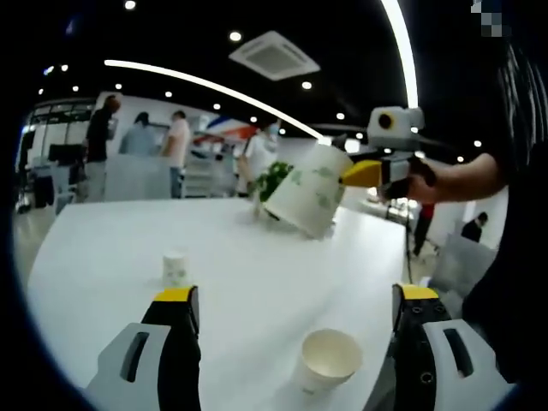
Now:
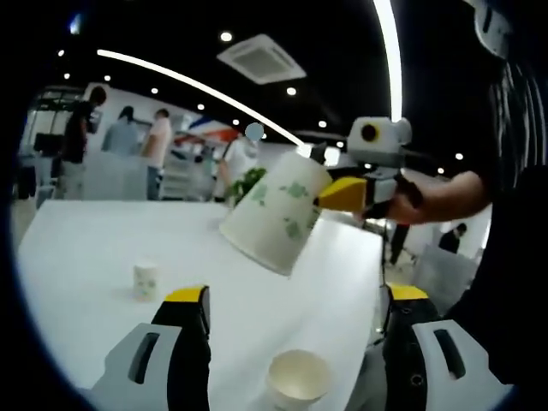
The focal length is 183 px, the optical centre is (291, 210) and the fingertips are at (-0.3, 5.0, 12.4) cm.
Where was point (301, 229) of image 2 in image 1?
[330, 201]
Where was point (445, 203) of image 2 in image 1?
[459, 183]
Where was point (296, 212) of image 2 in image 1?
[326, 188]
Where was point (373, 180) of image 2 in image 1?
[388, 161]
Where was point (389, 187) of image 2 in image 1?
[402, 167]
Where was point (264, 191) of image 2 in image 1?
[299, 173]
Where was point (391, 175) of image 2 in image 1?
[405, 157]
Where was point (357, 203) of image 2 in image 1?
[375, 181]
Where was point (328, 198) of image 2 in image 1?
[350, 177]
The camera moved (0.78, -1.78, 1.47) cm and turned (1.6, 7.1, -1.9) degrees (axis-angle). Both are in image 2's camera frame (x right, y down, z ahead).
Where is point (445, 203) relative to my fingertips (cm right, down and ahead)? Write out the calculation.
Match in image 1: (459, 183)
Lens distortion: too large to triangulate
Depth by eye ~ 20.1 cm
Right of the camera ~ 23.1 cm
Down from the camera ~ -1.0 cm
Offset = (right, down, depth) - fingertips = (23.1, -1.0, 20.1) - (-0.3, 5.0, 12.4) = (23.4, -6.0, 7.7) cm
If I closed now, would that point be between the fingertips? no
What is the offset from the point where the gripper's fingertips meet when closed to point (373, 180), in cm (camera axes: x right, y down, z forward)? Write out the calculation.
Match in image 1: (388, 161)
Lens distortion: too large to triangulate
Depth by eye ~ 15.9 cm
Right of the camera ~ 7.8 cm
Down from the camera ~ -2.8 cm
Offset = (right, down, depth) - fingertips = (7.8, -2.8, 15.9) - (-0.3, 5.0, 12.4) = (8.1, -7.8, 3.5) cm
If I closed now, would that point be between the fingertips? no
